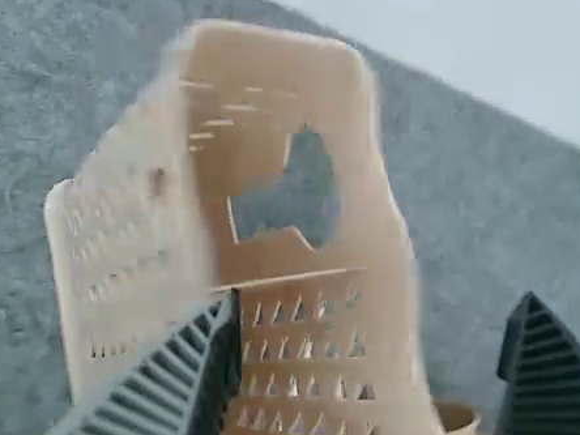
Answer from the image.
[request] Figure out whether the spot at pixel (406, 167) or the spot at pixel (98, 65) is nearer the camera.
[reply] spot at pixel (98, 65)
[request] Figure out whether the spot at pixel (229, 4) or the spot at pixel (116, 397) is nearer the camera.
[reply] spot at pixel (116, 397)
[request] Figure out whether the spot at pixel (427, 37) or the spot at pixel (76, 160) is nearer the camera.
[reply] spot at pixel (76, 160)
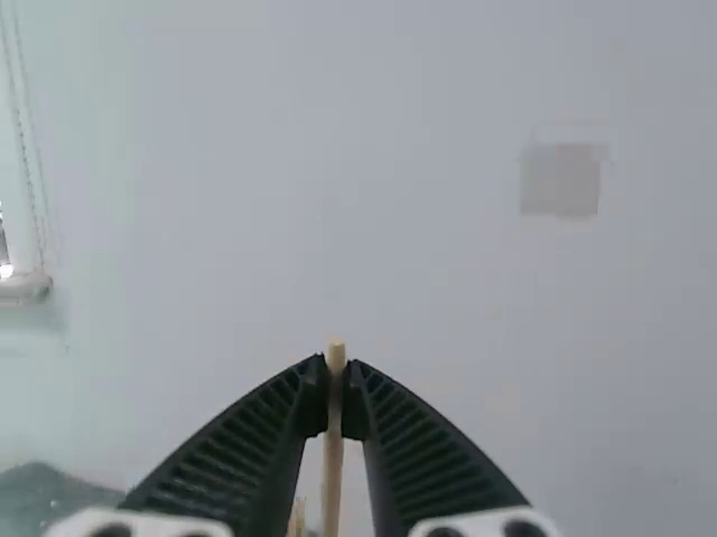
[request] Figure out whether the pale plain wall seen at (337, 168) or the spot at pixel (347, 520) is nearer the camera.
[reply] pale plain wall seen at (337, 168)
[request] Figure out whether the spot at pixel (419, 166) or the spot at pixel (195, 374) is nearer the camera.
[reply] spot at pixel (419, 166)
